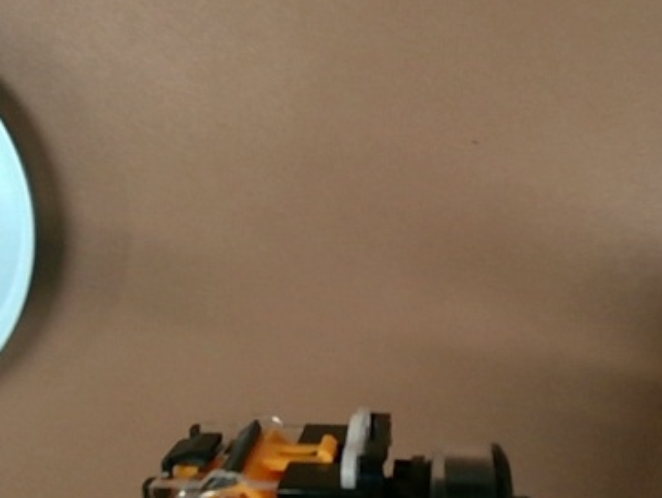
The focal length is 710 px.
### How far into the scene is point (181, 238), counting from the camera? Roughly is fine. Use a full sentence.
From the lens, point (181, 238) is about 13 inches away.

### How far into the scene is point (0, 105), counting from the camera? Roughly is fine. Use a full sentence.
From the lens, point (0, 105) is about 13 inches away.

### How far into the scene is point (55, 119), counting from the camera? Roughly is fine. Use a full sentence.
From the lens, point (55, 119) is about 13 inches away.

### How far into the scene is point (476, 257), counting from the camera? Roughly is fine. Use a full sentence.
From the lens, point (476, 257) is about 13 inches away.

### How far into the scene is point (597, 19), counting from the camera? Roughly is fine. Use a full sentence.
From the lens, point (597, 19) is about 12 inches away.

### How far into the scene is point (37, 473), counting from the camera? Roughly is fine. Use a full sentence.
From the lens, point (37, 473) is about 14 inches away.

